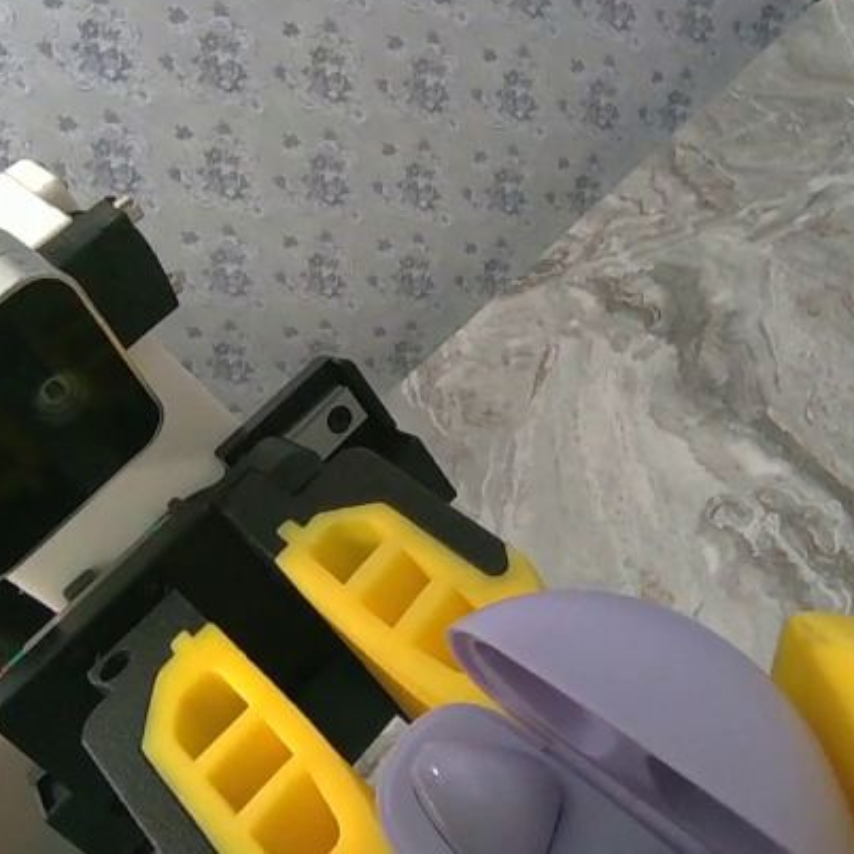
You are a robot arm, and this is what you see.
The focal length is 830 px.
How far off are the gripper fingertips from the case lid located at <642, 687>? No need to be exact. Close to 1 inch.
